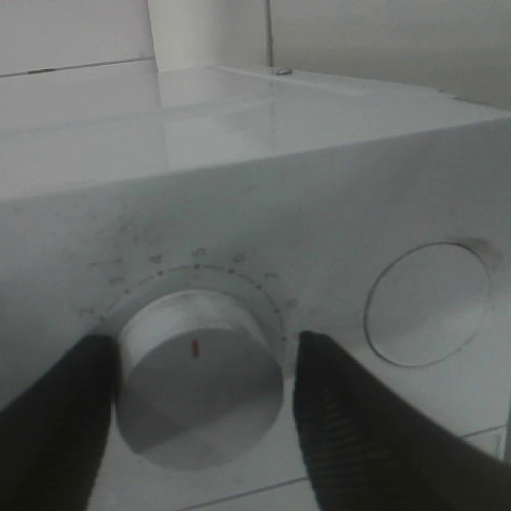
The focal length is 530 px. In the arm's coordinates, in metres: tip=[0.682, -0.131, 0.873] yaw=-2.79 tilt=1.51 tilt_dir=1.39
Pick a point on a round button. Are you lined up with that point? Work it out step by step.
Round button: pixel (428, 302)
Spot straight below the gripper: (201, 372)
Gap right in the image: about -0.011 m, ignoring height (the point only appears right of the landing spot because of the viewpoint)
Gap up in the image: about -0.012 m, ignoring height (the point only appears above the landing spot because of the viewpoint)
Image right, in the arm's axes = (cos(yaw), sin(yaw)) = (cos(-2.79), sin(-2.79)) = (-0.939, -0.344)
Image up, in the arm's axes = (-sin(yaw), cos(yaw)) = (0.344, -0.939)
Move = gap right * image right + gap up * image up = -0.011 * (-0.939, -0.344) + (-0.012) * (0.344, -0.939) = (0.006, 0.015) m
Target = tip + move = (0.682, -0.131) + (0.006, 0.015) = (0.688, -0.116) m
Length of the move = sqrt(0.006^2 + 0.015^2) = 0.016 m
Lined up (within 0.02 m)? 0.016 < 0.02, so yes
